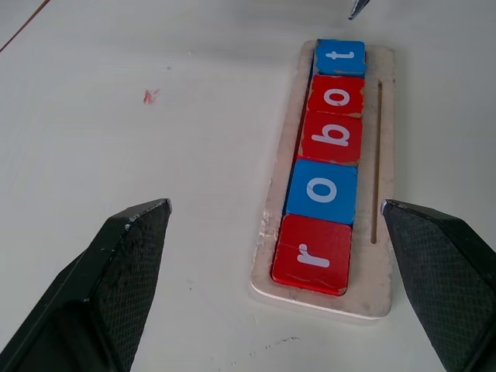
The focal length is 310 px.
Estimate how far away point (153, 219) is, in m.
0.086
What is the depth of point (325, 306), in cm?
12.3
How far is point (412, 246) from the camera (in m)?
0.085
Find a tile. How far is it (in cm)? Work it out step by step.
Pixel: (312, 251)
Opposite edges: (277, 247), (349, 262)
Span in the image = sqrt((349 - 277)^2 + (262 - 247)^2) = 74 px
Actual span ≈ 3.0 cm
Depth = focal length * actual span / span in the image = 310 * 3.0 / 74 = 12.6 cm
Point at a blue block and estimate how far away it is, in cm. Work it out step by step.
Pixel: (322, 189)
Opposite edges: (291, 185), (355, 196)
Span in the image = sqrt((355 - 291)^2 + (196 - 185)^2) = 65 px
Actual span ≈ 3.0 cm
Depth = focal length * actual span / span in the image = 310 * 3.0 / 65 = 14.3 cm
